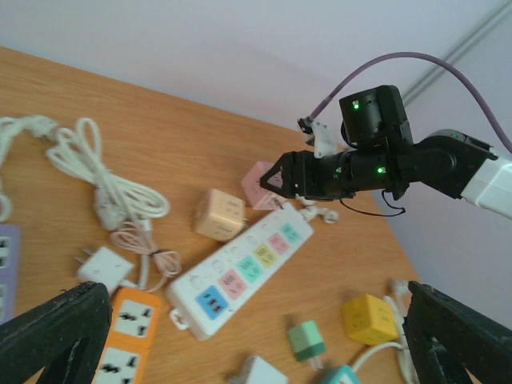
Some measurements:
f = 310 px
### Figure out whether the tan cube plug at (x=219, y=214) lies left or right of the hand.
To reach the tan cube plug at (x=219, y=214), the hand has to go left.

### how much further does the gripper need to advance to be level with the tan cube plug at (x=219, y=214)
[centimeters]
The remaining forward travel before the fingers are even with the tan cube plug at (x=219, y=214) is 31.6 centimeters.

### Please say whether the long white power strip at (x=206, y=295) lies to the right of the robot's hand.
no

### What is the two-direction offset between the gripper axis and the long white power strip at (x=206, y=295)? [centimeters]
The alignment correction needed for the long white power strip at (x=206, y=295) in the tool frame is 6.3 centimeters left and 21.8 centimeters down.

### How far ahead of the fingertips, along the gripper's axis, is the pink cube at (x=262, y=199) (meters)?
Ignoring sideways offset, the pink cube at (x=262, y=199) is ahead of the fingertips along the tool axis by 0.388 meters.

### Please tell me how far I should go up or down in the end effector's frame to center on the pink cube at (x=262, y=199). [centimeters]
In the gripper's frame, the vertical correction needed to align with the pink cube at (x=262, y=199) is 16.9 centimeters down.

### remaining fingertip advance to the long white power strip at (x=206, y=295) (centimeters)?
Moving straight along its axis, the tool tip reaches the level of the long white power strip at (x=206, y=295) after 22.2 centimeters.

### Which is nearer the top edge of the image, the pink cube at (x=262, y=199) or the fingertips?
The pink cube at (x=262, y=199) is closer to the top edge than the fingertips.

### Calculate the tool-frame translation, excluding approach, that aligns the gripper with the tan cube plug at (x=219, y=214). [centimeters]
The sideways and vertical offset from the gripper's axis to the tan cube plug at (x=219, y=214) is 5.4 centimeters left and 15.5 centimeters down.

